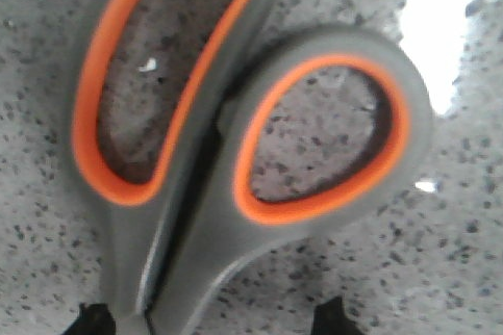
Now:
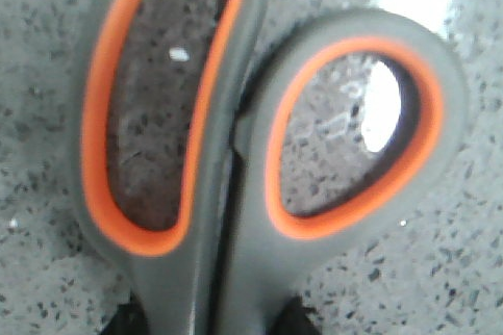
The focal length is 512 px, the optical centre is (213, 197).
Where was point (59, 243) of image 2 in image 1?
[33, 171]
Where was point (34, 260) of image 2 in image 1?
[11, 185]
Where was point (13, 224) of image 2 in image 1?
out of view
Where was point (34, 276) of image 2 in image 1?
[11, 200]
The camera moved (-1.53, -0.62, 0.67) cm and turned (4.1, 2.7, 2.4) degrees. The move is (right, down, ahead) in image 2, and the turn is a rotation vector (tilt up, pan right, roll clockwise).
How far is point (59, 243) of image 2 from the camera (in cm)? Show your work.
Same point in image 1: (33, 171)
Lens distortion: small
With the camera's turn undone = (33, 171) rotated by (-4.1, -2.7, -2.4) degrees = (5, 216)
Parallax in x = 5 - 59 = -54 px
Pixels from centre = 5 - 213 = -208 px
Depth = (focal length * move right - pixels from centre * move ahead) / parallax = (512 * (-1.53) - (-208) * 0.67) / (-54) = (-783.36 - (-139.36)) / (-54) = -644 / (-54) = 11.9 cm
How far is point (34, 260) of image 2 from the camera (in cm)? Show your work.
Same point in image 1: (11, 185)
Lens distortion: small
With the camera's turn undone = (11, 185) rotated by (-4.1, -2.7, -2.4) degrees = (-17, 231)
Parallax in x = -17 - 34 = -51 px
Pixels from centre = -17 - 213 = -230 px
Depth = (focal length * move right - pixels from centre * move ahead) / parallax = (512 * (-1.53) - (-230) * 0.67) / (-51) = (-783.36 - (-154.1)) / (-51) = -629.26 / (-51) = 12.3 cm
